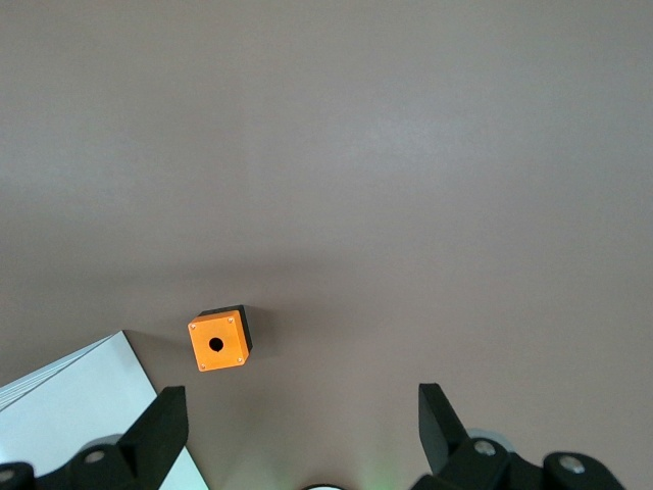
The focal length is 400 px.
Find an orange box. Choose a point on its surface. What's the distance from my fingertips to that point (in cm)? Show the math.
Where the fingertips would meet: pixel (302, 390), depth ≈ 16.4 cm
Orange box: pixel (220, 339), depth ≈ 59.6 cm
Ahead = object depth - fingertip depth = 59.6 - 16.4 = 43.2 cm
Right of the fingertips ≈ -15.2 cm
Down from the fingertips ≈ 8.1 cm
Total distance = √(ahead² + right² + down²) = √(43.2² + (-15.2)² + 8.1²) = 46.5 cm
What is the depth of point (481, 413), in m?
0.664
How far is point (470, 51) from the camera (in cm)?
57.7
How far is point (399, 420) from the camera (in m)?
0.670
